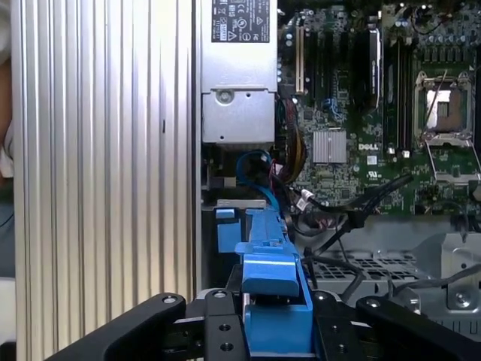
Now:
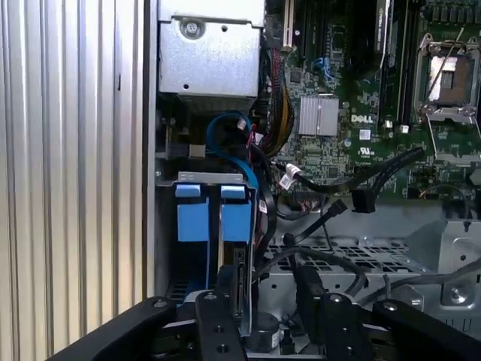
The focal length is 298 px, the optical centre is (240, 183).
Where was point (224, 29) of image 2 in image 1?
[248, 95]
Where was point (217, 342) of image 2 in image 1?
on the gripper
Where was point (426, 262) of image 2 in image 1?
[431, 270]
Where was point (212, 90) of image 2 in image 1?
[241, 139]
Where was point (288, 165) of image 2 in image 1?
[303, 191]
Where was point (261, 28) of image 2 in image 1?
[275, 92]
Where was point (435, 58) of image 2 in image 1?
[430, 92]
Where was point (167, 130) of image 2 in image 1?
[208, 168]
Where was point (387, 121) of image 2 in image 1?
[390, 148]
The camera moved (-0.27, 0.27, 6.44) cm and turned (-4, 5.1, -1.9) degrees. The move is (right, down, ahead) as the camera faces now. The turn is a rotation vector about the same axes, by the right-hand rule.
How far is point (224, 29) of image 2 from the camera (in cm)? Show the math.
Match in image 1: (248, 95)
Lens distortion: small
Corrected for the turn = (248, 95) rotated by (4, -5.1, 1.9) degrees = (225, 72)
Shift in y = 72 - 29 = 43 px
Pixels from centre = 72 - 183 = -111 px
Depth = (focal length * move down - pixels from centre * move ahead) / shift = (298 * 0.27 - (-111) * 6.44) / 43 = (80.46 - (-714.84)) / 43 = 795.3 / 43 = 18.5 cm
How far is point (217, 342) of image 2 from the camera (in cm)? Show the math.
Match in image 1: it moves with the camera, so can't triangulate
Depth ~ 8.0 cm
